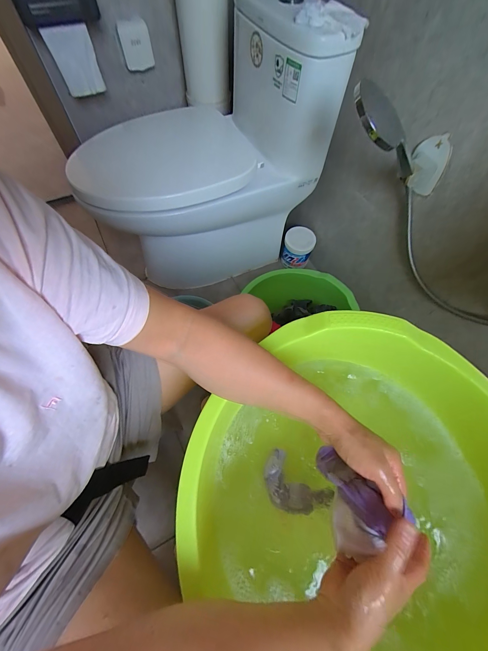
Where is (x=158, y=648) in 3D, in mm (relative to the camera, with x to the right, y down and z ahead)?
(-63, 238, 194)

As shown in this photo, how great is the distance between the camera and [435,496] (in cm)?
37.0

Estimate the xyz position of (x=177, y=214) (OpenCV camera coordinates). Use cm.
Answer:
(-16.2, -27.2, 64.4)

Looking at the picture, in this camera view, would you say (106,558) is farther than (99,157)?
No

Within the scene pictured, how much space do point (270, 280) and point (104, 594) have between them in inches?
30.01

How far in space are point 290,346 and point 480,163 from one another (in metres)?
0.520

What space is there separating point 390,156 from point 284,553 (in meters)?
0.821

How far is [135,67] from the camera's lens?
0.884 meters

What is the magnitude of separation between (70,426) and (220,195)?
573mm

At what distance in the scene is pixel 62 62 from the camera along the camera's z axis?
2.476ft

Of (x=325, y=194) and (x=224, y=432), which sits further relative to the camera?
(x=325, y=194)

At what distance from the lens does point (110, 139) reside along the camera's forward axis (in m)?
0.885

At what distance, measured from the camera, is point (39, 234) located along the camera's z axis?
188 mm

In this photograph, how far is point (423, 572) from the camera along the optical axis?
0.915ft

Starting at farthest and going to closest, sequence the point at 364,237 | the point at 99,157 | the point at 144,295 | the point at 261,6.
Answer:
the point at 99,157 > the point at 364,237 > the point at 261,6 > the point at 144,295

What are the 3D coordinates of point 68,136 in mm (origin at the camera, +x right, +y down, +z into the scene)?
(-661, -711, 992)

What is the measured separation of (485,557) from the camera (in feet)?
1.097

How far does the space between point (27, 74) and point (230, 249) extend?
2.788 feet

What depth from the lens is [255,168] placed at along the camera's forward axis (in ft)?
2.381

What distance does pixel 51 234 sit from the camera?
0.196m

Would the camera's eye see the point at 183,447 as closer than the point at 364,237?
Yes

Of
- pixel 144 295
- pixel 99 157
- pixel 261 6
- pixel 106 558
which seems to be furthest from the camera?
pixel 99 157

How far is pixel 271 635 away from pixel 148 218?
71.9 cm
